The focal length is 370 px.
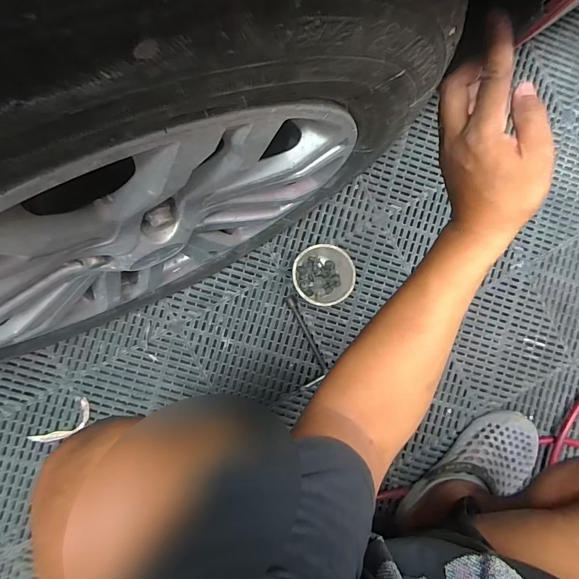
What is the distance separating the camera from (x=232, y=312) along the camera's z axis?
25.10 inches

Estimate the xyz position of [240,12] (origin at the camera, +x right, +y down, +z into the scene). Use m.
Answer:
(-0.014, -0.081, 0.109)

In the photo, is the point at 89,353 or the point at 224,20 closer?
the point at 224,20

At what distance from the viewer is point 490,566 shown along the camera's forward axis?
0.29 metres

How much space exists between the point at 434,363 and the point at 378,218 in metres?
0.37

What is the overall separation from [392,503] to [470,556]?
1.323 ft

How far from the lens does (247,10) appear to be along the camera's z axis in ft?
0.36

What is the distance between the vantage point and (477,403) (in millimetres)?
673

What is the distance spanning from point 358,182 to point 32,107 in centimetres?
60.5

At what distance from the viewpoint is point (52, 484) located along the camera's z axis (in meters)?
0.26

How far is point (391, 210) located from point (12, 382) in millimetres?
695

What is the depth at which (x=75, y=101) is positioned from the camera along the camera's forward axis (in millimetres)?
103

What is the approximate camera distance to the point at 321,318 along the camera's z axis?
2.137ft

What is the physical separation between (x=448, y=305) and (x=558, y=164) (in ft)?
1.85

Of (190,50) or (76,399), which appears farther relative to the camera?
(76,399)

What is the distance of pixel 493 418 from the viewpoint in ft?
2.11

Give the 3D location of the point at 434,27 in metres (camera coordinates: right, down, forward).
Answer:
(0.073, -0.132, 0.188)

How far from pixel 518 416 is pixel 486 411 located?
2.08 inches

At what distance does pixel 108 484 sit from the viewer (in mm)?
261

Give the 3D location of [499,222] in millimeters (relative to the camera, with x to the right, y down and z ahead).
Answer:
(174, -56, 311)

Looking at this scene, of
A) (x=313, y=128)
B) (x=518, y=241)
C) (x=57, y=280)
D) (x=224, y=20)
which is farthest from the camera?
(x=518, y=241)

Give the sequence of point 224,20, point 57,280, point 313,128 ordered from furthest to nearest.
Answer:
point 57,280 → point 313,128 → point 224,20

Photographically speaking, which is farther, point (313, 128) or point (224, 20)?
point (313, 128)
